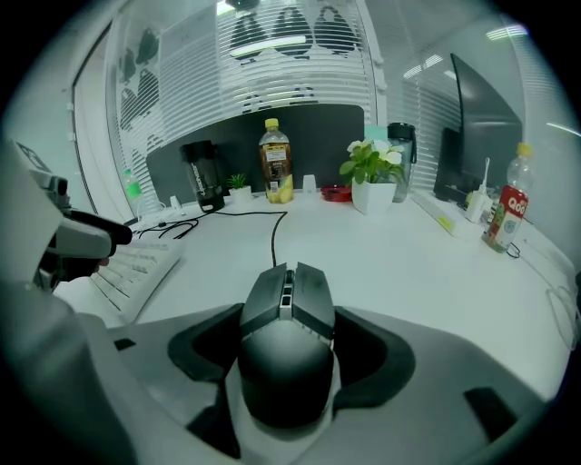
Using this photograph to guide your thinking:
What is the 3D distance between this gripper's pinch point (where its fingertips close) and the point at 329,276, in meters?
0.062

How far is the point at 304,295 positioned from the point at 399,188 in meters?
0.358

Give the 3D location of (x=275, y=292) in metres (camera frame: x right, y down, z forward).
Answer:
(-0.011, 0.042, 0.100)

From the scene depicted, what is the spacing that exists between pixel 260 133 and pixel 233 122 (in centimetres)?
9.1

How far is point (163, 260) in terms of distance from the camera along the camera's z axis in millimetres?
150

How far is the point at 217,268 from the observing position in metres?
0.169

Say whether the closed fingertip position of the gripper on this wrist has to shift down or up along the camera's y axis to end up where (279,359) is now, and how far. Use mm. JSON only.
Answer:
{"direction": "down", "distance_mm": 19}

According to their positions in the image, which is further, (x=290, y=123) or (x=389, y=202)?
(x=290, y=123)

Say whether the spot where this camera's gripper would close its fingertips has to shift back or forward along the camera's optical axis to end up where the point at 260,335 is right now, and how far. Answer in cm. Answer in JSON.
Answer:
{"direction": "back", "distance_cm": 3.0}

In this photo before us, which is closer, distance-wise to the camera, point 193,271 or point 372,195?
point 193,271

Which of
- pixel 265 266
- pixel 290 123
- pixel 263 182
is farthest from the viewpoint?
pixel 263 182

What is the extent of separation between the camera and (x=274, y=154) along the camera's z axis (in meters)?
0.276

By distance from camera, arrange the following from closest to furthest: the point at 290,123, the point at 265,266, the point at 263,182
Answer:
the point at 265,266, the point at 290,123, the point at 263,182

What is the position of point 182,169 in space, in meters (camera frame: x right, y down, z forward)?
(-0.385, -0.242, 0.382)

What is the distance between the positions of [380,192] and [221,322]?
0.935 ft

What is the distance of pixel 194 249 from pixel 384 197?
35.8cm

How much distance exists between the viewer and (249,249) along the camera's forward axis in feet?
0.648

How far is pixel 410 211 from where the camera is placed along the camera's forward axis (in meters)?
0.255

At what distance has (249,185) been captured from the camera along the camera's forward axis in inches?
15.04

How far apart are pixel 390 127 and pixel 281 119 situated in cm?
27.6

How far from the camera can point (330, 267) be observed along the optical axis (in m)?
0.153

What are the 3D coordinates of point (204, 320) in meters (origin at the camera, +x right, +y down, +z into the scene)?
(-0.051, 0.050, 0.067)

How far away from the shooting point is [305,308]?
8.7 cm

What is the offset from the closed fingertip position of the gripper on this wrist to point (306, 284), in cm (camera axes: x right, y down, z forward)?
(2.0, -1.5, 0.0)

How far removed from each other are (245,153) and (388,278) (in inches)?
17.25

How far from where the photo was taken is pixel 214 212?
35.1 cm
